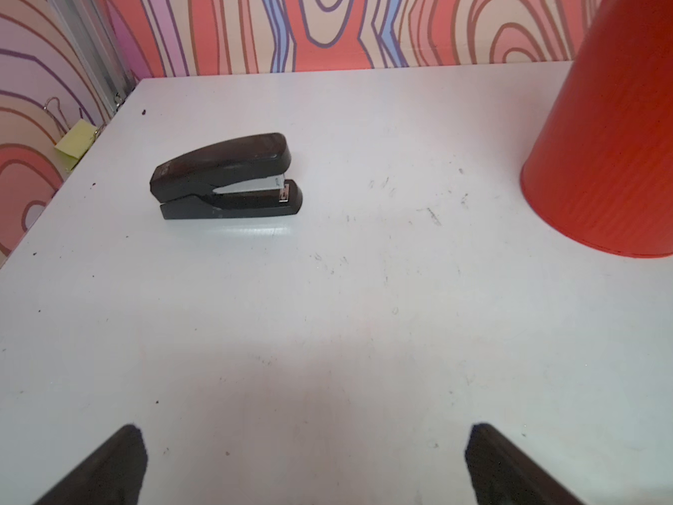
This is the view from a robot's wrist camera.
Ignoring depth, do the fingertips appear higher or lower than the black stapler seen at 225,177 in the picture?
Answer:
In the picture, the fingertips appear lower than the black stapler seen at 225,177.
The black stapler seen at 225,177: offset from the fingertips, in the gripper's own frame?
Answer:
It's 5.4 cm to the left, 2.8 cm up and 16.6 cm forward.
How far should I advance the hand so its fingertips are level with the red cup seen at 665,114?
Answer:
It's 10.5 cm.
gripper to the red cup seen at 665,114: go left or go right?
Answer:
Right!
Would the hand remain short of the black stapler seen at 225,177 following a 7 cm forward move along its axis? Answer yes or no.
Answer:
Yes
